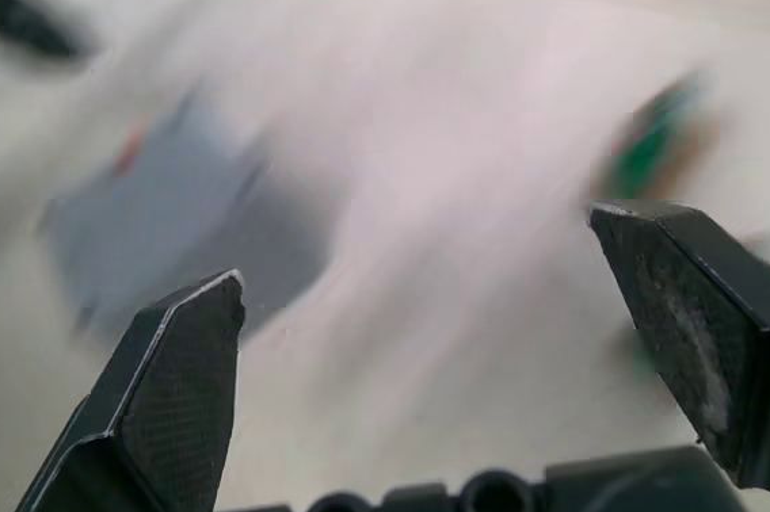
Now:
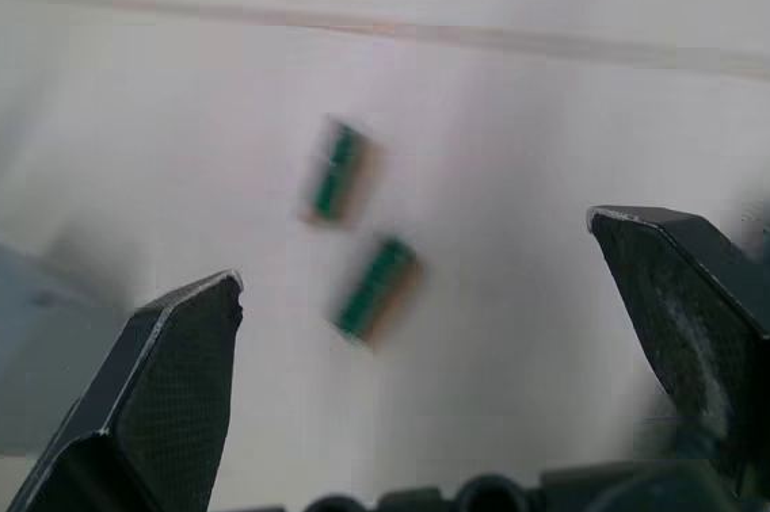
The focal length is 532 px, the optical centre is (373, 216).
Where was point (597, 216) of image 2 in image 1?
on the gripper
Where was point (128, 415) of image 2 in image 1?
on the gripper
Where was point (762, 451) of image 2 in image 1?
on the gripper
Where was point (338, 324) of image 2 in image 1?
[646, 358]
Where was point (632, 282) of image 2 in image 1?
on the gripper
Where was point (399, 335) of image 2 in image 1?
hidden
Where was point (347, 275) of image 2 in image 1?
hidden
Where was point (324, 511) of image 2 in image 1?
on the gripper
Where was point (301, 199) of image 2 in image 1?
[591, 182]
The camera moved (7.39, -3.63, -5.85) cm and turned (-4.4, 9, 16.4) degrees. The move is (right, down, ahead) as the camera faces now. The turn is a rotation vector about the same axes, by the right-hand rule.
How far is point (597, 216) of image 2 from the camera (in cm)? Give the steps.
Match in image 1: it moves with the camera, so can't triangulate
Depth: about 10.3 cm
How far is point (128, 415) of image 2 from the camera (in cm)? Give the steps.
Match in image 1: it moves with the camera, so can't triangulate
Depth: about 6.3 cm
